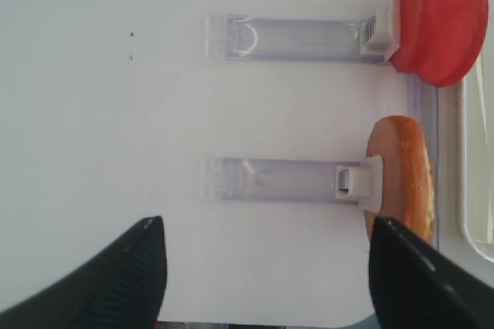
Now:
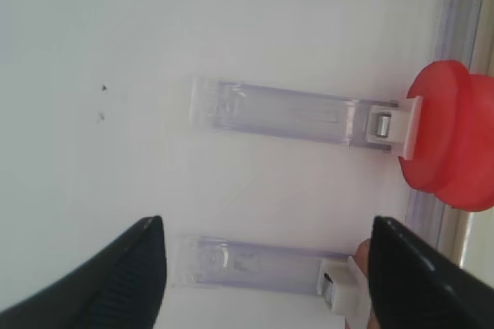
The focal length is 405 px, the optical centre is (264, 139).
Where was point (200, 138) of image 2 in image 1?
[215, 69]
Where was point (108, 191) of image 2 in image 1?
[139, 123]
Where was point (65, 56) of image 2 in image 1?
[98, 12]
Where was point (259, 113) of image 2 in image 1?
[265, 43]
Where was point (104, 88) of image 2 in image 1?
[131, 34]
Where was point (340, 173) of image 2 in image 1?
[341, 88]
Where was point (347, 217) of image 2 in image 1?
[354, 126]
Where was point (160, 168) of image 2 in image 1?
[183, 98]
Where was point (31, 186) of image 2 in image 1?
[72, 123]
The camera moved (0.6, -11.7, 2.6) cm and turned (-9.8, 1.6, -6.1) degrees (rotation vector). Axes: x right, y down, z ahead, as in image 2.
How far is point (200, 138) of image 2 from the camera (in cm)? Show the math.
In image 1: (215, 69)
Lens distortion: small
With the camera's turn undone = (215, 69) rotated by (9.8, -1.6, 6.1) degrees = (213, -11)
Disparity in y = -11 - 138 = -149 px
Pixels from centre = -11 - 139 = -150 px
Depth = (focal length * move down - pixels from centre * move ahead) / disparity = (405 * (-11.7) - (-150) * 2.6) / (-149) = (-4738.5 - (-390)) / (-149) = -4348.5 / (-149) = 29.2 cm
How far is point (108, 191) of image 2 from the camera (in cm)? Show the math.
In image 1: (139, 123)
Lens distortion: small
With the camera's turn undone = (139, 123) rotated by (9.8, -1.6, 6.1) degrees = (129, 38)
Disparity in y = 38 - 191 = -153 px
Pixels from centre = 38 - 139 = -101 px
Depth = (focal length * move down - pixels from centre * move ahead) / disparity = (405 * (-11.7) - (-101) * 2.6) / (-153) = (-4738.5 - (-262.6)) / (-153) = -4475.9 / (-153) = 29.3 cm
